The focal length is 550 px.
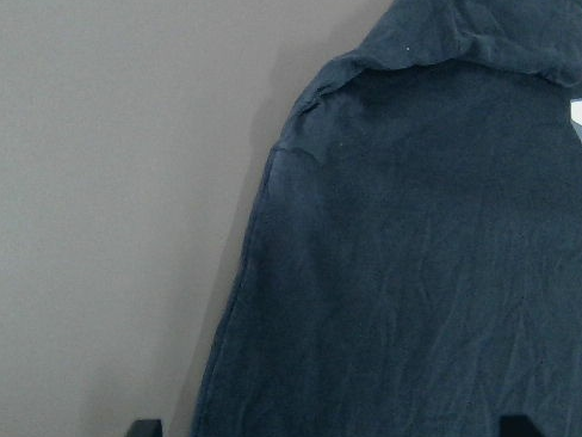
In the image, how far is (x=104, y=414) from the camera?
0.280 metres

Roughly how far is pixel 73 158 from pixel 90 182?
1.5 centimetres

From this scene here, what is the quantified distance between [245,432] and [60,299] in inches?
4.84

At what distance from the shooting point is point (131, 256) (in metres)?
0.300

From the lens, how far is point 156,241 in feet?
1.008

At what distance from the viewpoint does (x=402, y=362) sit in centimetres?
36.0

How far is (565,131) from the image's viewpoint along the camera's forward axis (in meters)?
0.465

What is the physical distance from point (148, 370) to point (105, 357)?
0.93 inches

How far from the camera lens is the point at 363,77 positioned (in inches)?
14.88

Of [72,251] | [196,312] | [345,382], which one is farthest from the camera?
[345,382]

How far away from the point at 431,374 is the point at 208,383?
15.4 centimetres

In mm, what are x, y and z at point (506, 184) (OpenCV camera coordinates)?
(164, -26, 426)

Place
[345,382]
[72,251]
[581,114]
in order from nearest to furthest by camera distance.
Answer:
[72,251], [345,382], [581,114]

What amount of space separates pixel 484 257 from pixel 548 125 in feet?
0.440

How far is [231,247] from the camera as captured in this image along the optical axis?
327mm

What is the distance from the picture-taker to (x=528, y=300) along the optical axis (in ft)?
1.371

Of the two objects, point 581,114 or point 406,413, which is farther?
point 581,114

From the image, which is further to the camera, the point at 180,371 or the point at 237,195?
the point at 237,195

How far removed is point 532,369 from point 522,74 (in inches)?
9.09

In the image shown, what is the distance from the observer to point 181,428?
0.297 m

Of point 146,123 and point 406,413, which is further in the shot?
point 406,413

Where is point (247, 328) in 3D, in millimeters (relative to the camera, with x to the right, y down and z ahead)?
(-25, 63, 317)

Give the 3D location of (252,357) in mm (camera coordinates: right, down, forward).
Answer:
(-22, 79, 315)
